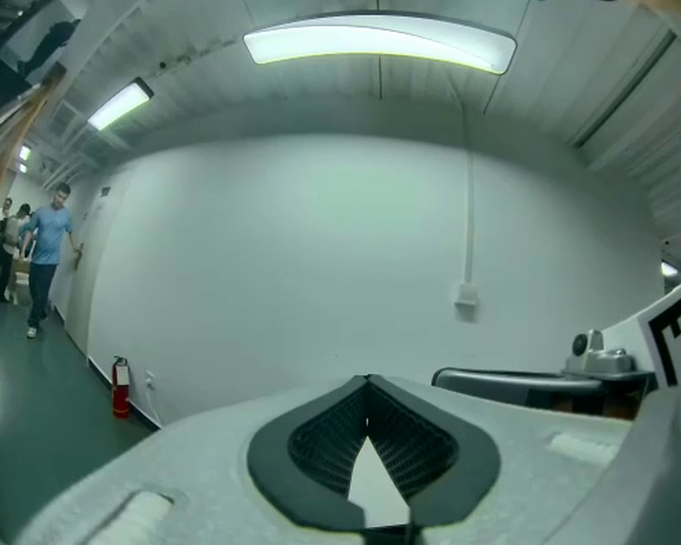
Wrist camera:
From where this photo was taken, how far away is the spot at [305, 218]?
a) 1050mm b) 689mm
a
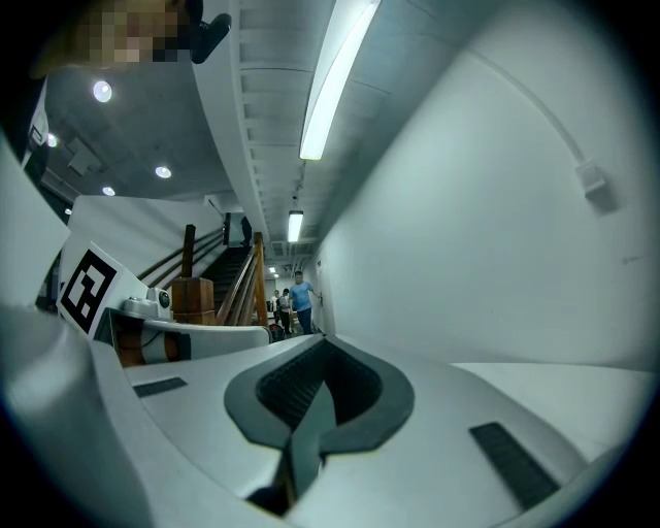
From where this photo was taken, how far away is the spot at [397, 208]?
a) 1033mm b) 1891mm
a
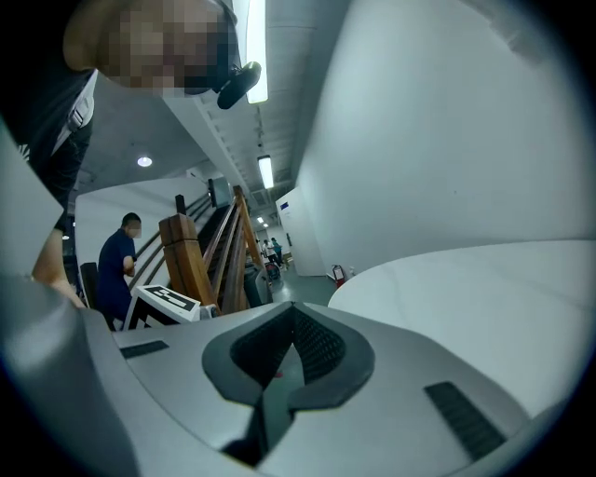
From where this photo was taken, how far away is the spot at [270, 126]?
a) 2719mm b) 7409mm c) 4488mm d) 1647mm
d
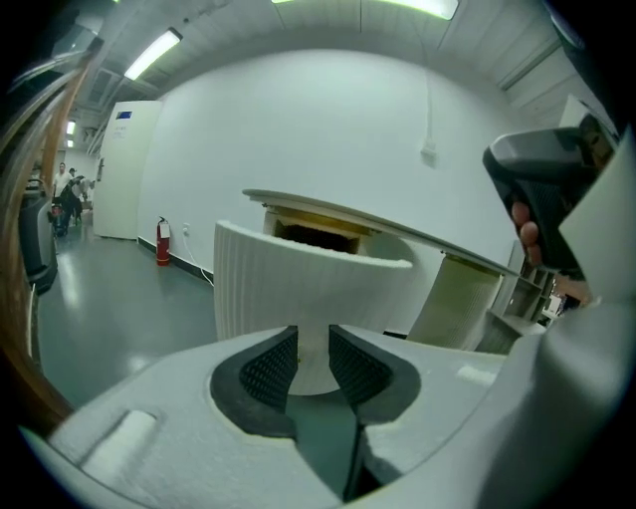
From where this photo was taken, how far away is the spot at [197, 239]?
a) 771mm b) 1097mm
b
